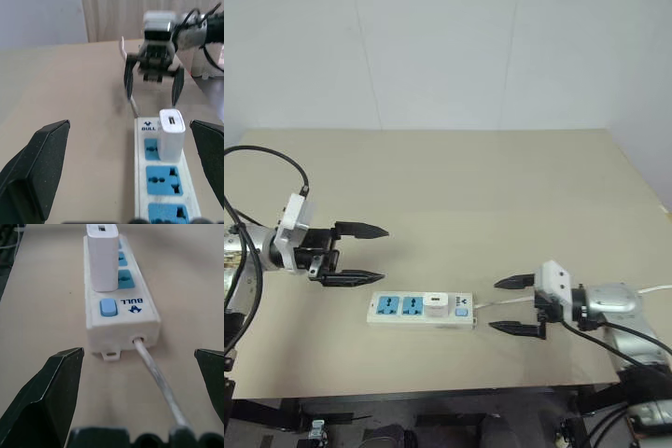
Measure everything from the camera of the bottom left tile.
**Question:** the blue switch at pixel 107,307 how wide
(in centimeters)
**Answer:** 1.3 centimetres

**Question:** How far is the blue switch at pixel 107,307 from where the picture was taken in centimeters?
**Answer:** 14.4 centimetres

